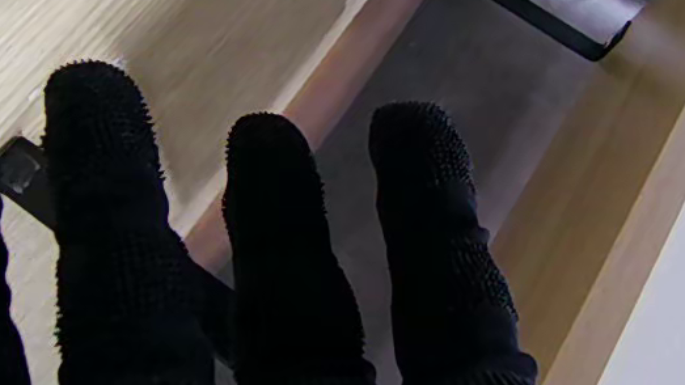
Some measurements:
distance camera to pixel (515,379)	4.3 in
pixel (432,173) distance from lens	4.7 in
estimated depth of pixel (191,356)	3.7 in
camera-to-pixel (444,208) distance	4.7 in
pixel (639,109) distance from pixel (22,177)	8.7 in
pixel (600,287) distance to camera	8.0 in
